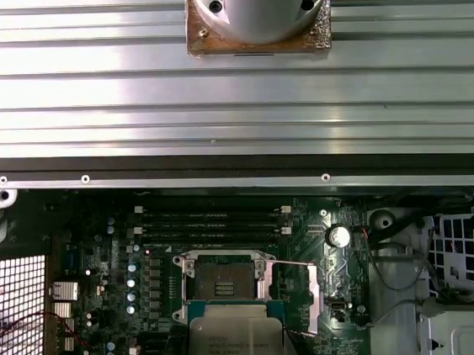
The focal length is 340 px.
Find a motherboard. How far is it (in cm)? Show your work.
Location: (141, 256)
Edge pixels: (53, 282), (368, 287)
Span in the image = sqrt((368 - 53)^2 + (287 - 282)^2) = 315 px
Physical span ≈ 30.3 cm
Depth = focal length * physical span / span in the image = 340 * 30.3 / 315 = 32.7 cm
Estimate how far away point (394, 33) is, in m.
0.367
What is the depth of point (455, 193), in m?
0.285
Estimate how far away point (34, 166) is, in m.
0.193
